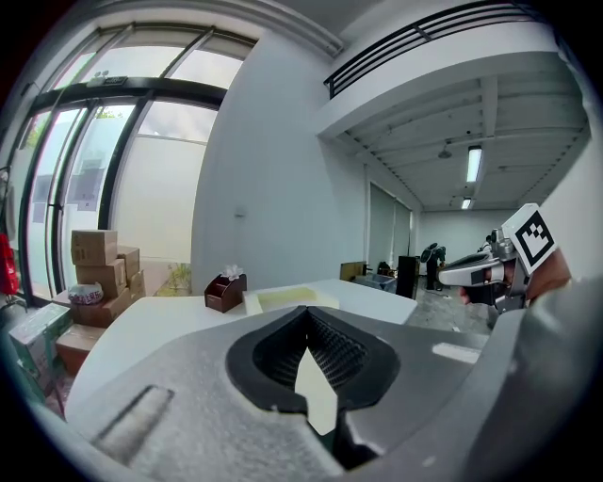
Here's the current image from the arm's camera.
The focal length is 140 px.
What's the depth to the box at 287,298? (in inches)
roughly 24.1 in
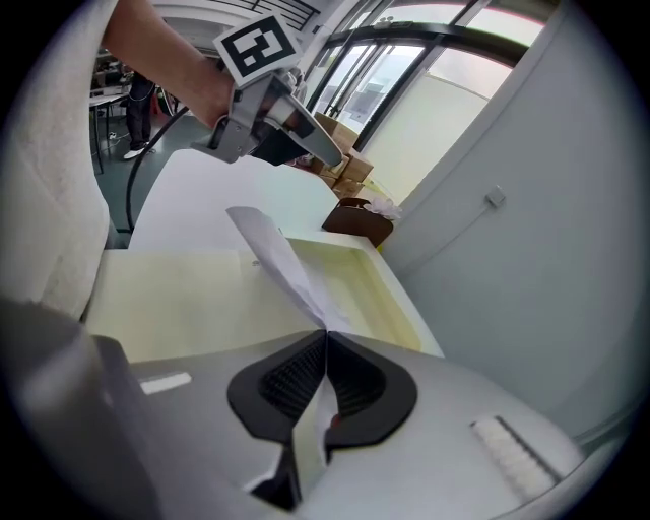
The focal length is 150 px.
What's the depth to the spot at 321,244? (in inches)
roughly 10.8 in
